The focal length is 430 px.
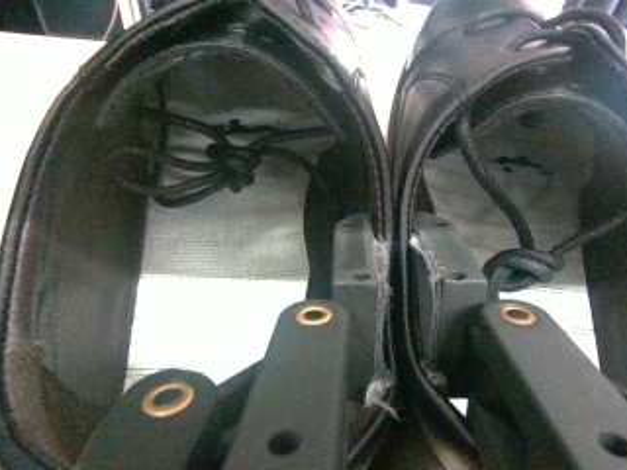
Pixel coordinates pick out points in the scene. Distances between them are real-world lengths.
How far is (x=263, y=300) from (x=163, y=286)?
0.149 ft

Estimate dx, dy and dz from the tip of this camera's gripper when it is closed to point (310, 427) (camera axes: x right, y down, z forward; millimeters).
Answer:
(-20, 17, -59)

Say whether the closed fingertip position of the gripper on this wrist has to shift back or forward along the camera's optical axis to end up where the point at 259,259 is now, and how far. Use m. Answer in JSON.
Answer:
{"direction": "forward", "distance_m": 0.098}

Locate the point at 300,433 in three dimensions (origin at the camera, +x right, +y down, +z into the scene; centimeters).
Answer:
(-0.1, 2.4, 5.1)

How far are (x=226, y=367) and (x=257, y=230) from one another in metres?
0.07

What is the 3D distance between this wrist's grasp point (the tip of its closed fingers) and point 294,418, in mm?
64

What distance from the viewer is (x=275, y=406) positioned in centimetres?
5.6

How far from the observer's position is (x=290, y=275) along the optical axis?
0.20 metres

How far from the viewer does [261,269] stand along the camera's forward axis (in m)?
0.21

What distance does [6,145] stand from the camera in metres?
0.26

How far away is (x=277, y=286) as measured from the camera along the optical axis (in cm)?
20.1

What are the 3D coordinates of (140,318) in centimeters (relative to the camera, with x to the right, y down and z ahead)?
(-7.4, 3.6, 18.8)

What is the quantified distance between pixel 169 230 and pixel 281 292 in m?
0.06

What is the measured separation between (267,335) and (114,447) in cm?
13.5

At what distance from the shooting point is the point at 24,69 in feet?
1.01

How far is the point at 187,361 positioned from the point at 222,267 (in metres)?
0.05

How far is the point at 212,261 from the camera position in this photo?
0.21 m

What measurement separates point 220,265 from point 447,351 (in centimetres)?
14.4

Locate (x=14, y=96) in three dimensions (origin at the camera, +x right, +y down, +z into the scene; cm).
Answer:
(-19.2, -8.9, 28.8)

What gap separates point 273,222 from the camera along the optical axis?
221mm

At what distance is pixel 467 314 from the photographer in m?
0.08

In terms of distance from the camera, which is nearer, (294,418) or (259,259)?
(294,418)
